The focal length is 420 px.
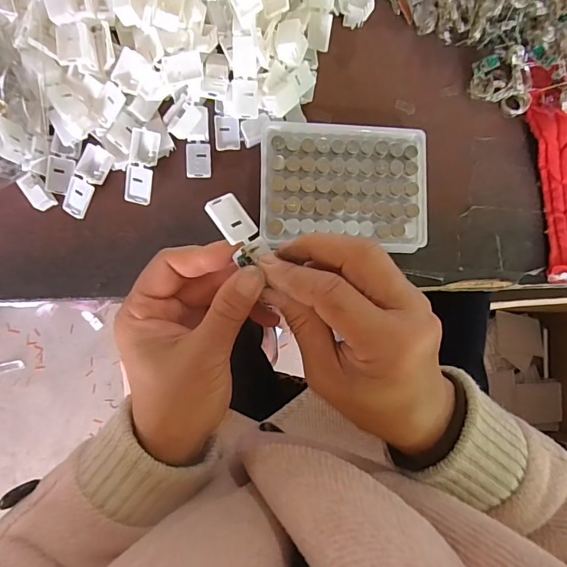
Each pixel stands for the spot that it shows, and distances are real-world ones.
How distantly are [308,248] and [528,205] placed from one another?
0.25 meters

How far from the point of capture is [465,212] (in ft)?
1.19

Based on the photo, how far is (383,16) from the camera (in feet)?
1.22

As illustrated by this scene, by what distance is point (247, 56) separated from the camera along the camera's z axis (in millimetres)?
313

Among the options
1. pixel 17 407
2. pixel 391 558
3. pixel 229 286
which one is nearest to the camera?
pixel 391 558

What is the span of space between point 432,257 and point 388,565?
0.791ft

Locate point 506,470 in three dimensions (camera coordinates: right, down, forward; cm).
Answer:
(13.0, 10.9, 24.8)

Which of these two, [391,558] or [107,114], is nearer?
[391,558]

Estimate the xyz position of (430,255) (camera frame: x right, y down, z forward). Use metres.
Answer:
(0.124, -0.023, 0.356)

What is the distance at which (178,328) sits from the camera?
23.8cm

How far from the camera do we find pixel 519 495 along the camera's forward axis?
0.823 ft

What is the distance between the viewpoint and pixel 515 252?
365mm

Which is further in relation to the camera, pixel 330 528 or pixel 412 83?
pixel 412 83

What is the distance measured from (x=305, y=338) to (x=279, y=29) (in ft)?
0.77

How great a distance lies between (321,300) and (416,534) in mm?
115

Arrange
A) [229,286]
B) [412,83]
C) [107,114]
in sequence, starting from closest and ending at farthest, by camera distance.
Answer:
[229,286]
[107,114]
[412,83]

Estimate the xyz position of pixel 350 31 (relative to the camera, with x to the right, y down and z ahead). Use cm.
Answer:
(5.8, -21.9, 36.8)

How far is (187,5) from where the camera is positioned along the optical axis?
300 millimetres

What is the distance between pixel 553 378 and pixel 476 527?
0.97 meters

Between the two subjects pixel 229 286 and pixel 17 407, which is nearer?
pixel 229 286

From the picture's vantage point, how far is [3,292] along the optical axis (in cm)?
32.5

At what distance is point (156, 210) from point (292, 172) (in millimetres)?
111

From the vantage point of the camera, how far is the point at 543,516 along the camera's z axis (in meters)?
0.26
